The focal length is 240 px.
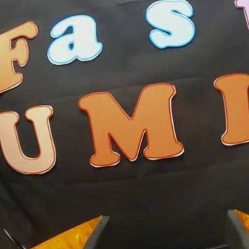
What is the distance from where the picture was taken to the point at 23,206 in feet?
3.505

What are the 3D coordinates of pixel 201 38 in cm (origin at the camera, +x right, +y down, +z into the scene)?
(30.2, -40.0, 88.5)

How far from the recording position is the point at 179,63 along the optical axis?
897 mm

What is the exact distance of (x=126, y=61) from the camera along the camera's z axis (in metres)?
0.928

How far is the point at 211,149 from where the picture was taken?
897 millimetres

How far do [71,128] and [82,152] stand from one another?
117 millimetres

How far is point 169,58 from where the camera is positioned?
902 millimetres

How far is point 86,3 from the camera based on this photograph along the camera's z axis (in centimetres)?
94.3

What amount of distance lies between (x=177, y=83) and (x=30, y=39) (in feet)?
2.258

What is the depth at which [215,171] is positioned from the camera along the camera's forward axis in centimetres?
90.0

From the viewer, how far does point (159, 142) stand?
92.1 cm

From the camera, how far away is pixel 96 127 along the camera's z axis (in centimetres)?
94.7

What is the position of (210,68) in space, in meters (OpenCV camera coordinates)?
(0.330, -0.255, 0.883)

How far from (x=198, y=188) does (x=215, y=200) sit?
0.335ft

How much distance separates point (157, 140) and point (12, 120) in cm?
63.7

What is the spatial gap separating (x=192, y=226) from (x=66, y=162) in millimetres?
621

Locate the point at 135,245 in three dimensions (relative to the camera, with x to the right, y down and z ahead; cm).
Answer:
(2.8, 63.5, 99.1)

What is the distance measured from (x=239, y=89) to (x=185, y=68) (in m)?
0.238
